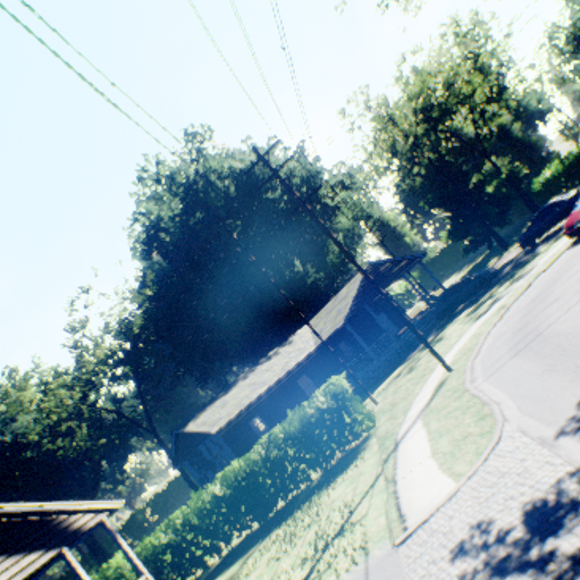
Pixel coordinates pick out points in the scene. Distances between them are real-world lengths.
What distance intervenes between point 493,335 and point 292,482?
1002 centimetres

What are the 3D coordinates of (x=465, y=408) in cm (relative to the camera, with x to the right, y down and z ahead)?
(492, 336, 1407)

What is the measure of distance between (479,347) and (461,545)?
12.7m

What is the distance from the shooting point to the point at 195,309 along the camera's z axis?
53.3m

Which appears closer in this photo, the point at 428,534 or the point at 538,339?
the point at 428,534

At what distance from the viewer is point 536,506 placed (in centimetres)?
733

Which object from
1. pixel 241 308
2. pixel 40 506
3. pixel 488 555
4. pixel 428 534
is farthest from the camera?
pixel 241 308

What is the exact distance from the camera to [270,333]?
179ft

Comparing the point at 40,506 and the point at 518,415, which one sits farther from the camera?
the point at 40,506

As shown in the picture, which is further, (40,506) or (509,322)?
(509,322)

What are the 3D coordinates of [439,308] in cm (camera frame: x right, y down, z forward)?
(1006, 134, 3401)

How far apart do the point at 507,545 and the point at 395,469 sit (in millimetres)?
6920

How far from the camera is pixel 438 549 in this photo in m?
8.48

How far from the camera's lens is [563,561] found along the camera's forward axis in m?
5.96

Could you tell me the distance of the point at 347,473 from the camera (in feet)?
58.8

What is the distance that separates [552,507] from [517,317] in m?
13.6

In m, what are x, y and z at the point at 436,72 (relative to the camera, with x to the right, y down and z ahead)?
(11.54, -16.99, 40.93)

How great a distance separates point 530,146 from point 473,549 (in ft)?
248

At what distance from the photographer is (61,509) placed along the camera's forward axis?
15298mm

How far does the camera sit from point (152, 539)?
2182cm

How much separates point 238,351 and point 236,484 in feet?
97.0

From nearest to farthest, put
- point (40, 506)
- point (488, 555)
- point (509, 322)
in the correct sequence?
point (488, 555) → point (40, 506) → point (509, 322)

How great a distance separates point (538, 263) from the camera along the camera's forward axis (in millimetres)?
26549
